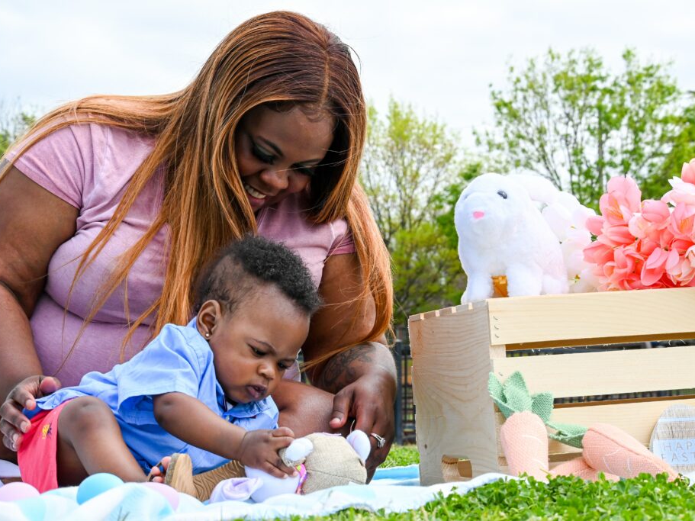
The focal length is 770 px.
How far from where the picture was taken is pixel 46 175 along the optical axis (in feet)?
8.19

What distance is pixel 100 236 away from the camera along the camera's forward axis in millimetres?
2490

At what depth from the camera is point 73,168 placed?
2556 mm

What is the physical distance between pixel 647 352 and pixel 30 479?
6.21ft

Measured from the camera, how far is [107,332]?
8.31 feet

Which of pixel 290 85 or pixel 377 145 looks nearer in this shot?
pixel 290 85

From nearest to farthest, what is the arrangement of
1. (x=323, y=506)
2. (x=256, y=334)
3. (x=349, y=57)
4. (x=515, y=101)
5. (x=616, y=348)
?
1. (x=323, y=506)
2. (x=256, y=334)
3. (x=349, y=57)
4. (x=616, y=348)
5. (x=515, y=101)

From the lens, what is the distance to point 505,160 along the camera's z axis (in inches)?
751

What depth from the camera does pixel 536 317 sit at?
238 centimetres

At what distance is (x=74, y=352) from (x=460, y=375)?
4.12 ft

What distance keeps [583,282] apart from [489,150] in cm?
1688

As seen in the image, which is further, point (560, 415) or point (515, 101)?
point (515, 101)

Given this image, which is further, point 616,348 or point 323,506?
point 616,348

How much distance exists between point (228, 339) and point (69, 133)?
0.99m

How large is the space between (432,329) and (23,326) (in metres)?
1.37

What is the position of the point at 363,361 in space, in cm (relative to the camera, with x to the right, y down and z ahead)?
(6, 37, 282)

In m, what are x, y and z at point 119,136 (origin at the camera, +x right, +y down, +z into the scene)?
(-0.80, -0.44, 2.72)

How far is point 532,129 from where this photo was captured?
61.5ft

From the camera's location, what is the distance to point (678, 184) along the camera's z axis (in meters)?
2.62

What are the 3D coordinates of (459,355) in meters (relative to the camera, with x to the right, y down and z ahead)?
(0.37, 0.31, 2.54)

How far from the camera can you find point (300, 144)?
96.7 inches

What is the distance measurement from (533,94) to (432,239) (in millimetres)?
4386

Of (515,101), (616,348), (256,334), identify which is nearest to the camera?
(256,334)
